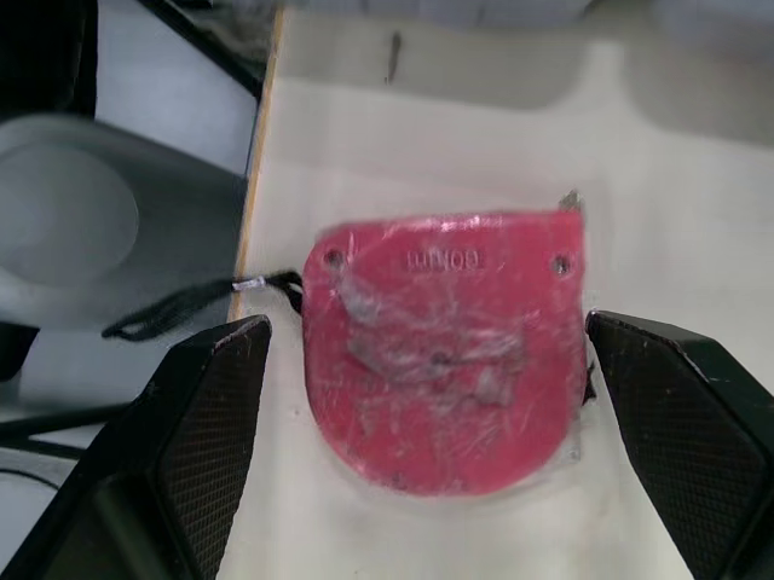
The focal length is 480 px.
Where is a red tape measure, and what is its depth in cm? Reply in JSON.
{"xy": [449, 343], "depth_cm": 8.8}
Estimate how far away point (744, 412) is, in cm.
6.0
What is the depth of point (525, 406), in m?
0.090
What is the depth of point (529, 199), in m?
0.108
